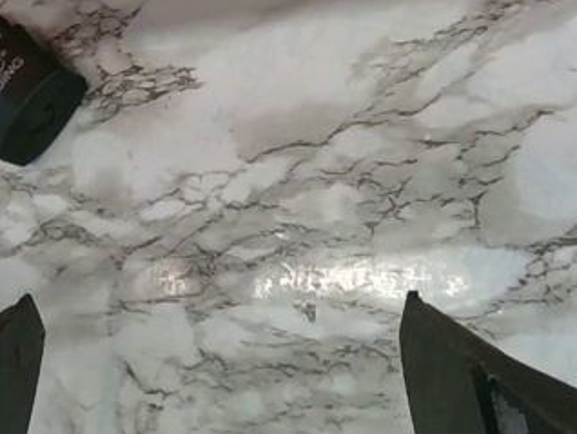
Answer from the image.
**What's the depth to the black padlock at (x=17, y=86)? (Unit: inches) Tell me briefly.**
The range from the camera to the black padlock at (x=17, y=86) is 13.3in.

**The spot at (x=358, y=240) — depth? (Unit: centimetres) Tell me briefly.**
The spot at (x=358, y=240) appears at a camera distance of 28.9cm.

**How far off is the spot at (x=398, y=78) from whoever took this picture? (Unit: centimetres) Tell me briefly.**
The distance between the lens and the spot at (x=398, y=78) is 29.3cm.

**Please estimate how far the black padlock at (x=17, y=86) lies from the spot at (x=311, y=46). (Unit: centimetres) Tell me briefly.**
The estimated distance from the spot at (x=311, y=46) to the black padlock at (x=17, y=86) is 14.3cm.

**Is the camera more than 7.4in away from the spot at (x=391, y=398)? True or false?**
true

